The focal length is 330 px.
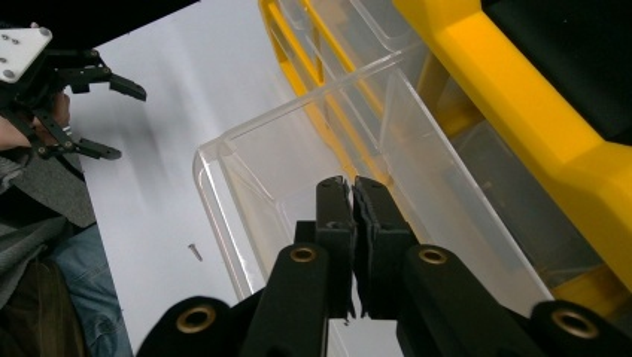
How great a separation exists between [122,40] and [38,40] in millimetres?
262

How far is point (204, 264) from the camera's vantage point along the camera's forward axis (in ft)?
1.288

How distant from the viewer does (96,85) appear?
50.4 cm

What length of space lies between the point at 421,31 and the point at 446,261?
77mm

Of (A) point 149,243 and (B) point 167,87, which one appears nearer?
(A) point 149,243

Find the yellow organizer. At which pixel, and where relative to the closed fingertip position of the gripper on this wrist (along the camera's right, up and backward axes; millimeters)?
[522, 82], offset (49, 34, 22)

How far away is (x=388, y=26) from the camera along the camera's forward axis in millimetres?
124

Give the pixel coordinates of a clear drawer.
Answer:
[298,171]

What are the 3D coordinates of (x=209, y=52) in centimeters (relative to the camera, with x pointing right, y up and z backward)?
(-16.6, 19.6, -50.3)

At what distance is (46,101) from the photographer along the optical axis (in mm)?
340

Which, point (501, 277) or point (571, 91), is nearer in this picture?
point (571, 91)

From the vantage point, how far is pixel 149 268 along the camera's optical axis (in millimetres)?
397

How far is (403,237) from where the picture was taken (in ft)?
0.245

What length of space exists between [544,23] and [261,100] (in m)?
0.402

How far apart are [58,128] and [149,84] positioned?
0.605ft

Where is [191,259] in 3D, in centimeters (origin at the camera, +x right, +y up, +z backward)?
(-15.2, -10.0, -39.6)

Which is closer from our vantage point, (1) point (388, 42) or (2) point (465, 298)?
(2) point (465, 298)

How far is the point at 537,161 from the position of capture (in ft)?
0.287

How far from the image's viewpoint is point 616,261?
0.080 m
